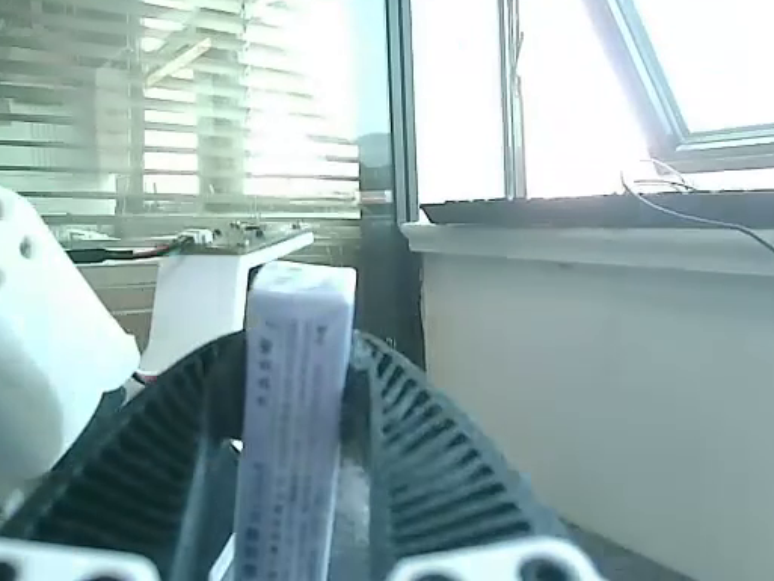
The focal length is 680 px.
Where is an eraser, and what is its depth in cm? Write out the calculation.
Pixel: (291, 430)
Opposite edges: (243, 420), (339, 425)
Size in pixels = sqrt((339 - 243)^2 + (425 - 420)^2) = 96 px
Physical size: about 1.6 cm
Depth = focal length * physical size / size in pixels = 680 * 1.6 / 96 = 11.3 cm
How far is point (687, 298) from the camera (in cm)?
50.9
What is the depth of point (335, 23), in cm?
79.1
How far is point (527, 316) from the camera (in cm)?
65.3
